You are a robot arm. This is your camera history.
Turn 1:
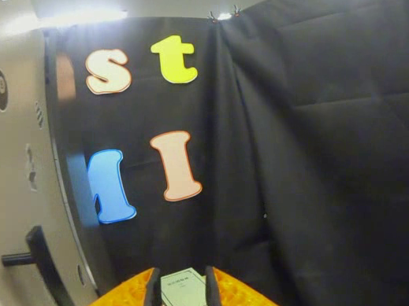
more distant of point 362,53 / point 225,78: point 225,78
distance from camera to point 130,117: 95.5 centimetres
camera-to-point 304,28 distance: 85.2 centimetres
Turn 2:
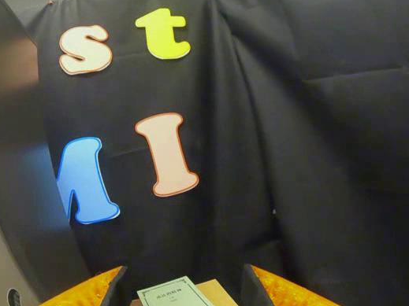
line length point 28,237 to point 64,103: 56.0 centimetres
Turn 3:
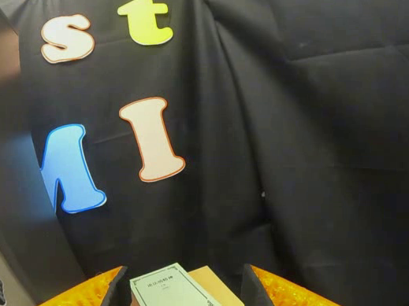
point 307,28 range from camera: 64.9 centimetres
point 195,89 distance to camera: 88.9 centimetres
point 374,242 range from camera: 60.3 centimetres
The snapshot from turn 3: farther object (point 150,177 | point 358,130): point 150,177
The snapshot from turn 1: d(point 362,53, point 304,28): 27.0 centimetres
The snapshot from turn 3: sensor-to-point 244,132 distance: 87.1 centimetres
